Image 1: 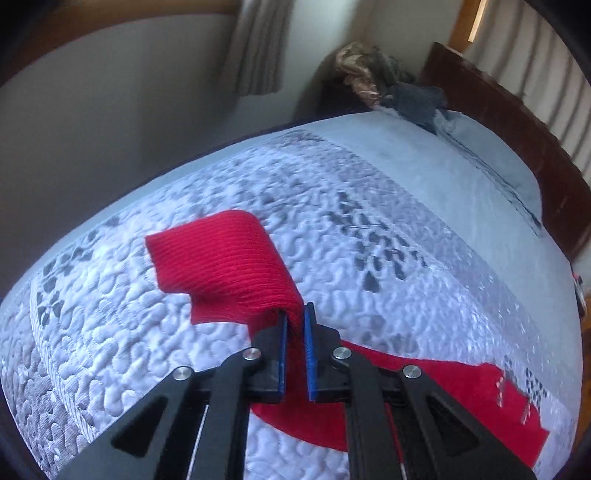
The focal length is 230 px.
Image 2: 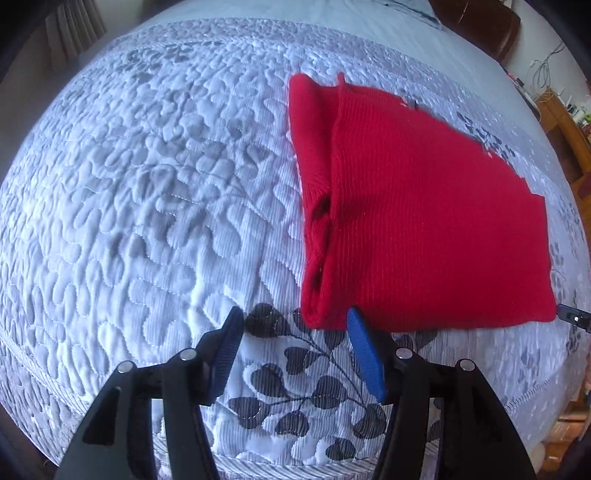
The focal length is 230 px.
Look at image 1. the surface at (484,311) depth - 310mm
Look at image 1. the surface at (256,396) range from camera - 64mm
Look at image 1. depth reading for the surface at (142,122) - 556mm
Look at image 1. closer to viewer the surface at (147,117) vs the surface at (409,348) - The surface at (409,348)
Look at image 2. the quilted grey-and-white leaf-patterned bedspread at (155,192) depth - 145mm
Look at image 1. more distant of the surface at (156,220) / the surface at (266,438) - The surface at (156,220)
